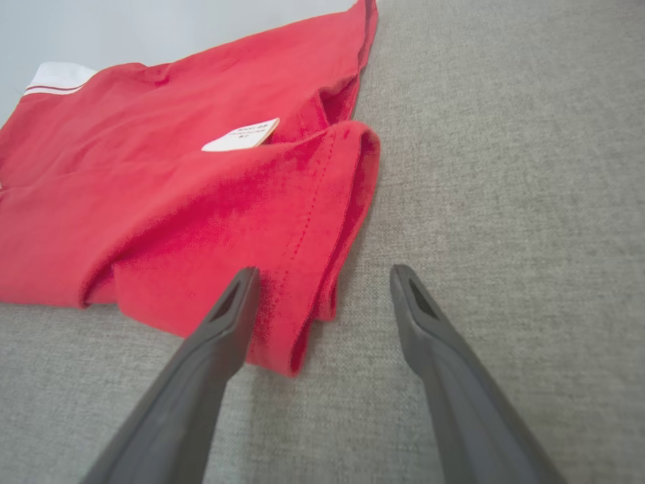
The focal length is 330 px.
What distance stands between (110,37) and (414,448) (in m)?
0.666

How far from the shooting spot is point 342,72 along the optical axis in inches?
7.75

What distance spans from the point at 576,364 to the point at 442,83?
0.135 meters

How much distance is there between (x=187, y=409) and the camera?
6.3cm

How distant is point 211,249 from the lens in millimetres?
129

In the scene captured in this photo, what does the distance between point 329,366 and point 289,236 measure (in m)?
0.048

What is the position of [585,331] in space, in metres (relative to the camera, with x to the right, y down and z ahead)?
(0.067, 0.022, 0.078)

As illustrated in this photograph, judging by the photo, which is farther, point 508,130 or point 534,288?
point 508,130

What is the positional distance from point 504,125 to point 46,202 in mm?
252

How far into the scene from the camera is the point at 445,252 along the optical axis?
10.4 cm

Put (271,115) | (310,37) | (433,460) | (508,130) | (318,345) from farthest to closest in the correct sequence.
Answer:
1. (310,37)
2. (271,115)
3. (508,130)
4. (318,345)
5. (433,460)

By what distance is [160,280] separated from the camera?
12.9 cm

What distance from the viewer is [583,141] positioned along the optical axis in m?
0.111

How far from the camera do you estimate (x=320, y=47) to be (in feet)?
0.782

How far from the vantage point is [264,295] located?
11.2 cm

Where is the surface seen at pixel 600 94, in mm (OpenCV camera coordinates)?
(105, -56, 121)

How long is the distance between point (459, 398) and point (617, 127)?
114mm

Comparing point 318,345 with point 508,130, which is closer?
point 318,345

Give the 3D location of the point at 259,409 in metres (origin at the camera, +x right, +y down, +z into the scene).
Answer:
(-0.019, 0.051, 0.097)

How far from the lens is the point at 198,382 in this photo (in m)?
0.069

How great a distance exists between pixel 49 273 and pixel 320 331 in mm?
146

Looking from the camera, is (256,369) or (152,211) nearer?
(256,369)

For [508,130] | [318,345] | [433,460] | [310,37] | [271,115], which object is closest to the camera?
[433,460]
